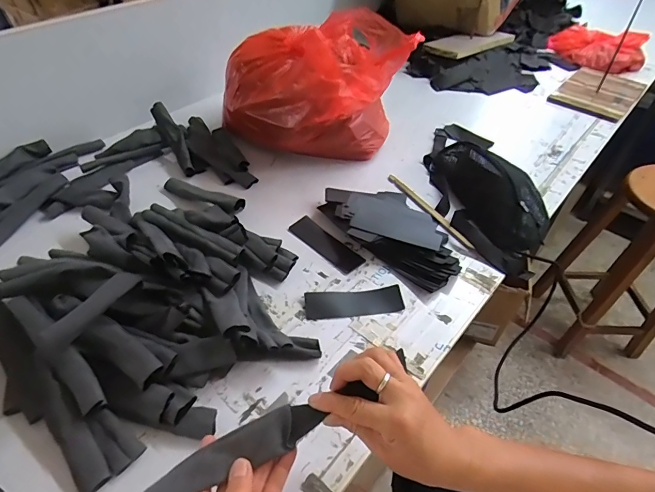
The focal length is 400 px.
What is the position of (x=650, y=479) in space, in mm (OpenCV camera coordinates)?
(288, 208, 355)

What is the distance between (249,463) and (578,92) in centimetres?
131.3

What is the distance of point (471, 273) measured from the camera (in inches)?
26.11

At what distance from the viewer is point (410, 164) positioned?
2.906ft

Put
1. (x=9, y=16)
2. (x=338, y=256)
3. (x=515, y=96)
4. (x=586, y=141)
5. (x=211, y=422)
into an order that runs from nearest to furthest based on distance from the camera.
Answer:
1. (x=211, y=422)
2. (x=338, y=256)
3. (x=586, y=141)
4. (x=515, y=96)
5. (x=9, y=16)

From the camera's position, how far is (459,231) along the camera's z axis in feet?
2.355

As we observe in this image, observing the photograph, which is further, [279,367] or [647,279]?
[647,279]

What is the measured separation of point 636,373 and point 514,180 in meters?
1.151

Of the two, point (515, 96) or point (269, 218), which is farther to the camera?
point (515, 96)

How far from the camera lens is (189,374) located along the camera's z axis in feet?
1.623

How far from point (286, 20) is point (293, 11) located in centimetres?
3.4

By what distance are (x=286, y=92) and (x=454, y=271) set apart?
1.417 ft

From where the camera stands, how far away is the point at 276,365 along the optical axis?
0.535 metres

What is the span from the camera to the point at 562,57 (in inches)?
54.65

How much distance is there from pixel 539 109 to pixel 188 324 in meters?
1.078

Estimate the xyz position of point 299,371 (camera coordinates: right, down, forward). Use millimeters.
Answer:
(-38, 168, 531)

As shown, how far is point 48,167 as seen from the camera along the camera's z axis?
2.622ft

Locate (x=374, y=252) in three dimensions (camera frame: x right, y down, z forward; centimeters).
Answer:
(8.0, 1.2, 67.6)

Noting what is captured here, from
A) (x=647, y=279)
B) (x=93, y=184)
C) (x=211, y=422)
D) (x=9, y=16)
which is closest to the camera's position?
(x=211, y=422)

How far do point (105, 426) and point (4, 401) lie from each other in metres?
0.155

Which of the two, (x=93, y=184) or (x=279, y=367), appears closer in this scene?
(x=279, y=367)

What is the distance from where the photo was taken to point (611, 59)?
51.79 inches

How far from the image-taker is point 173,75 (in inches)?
50.02
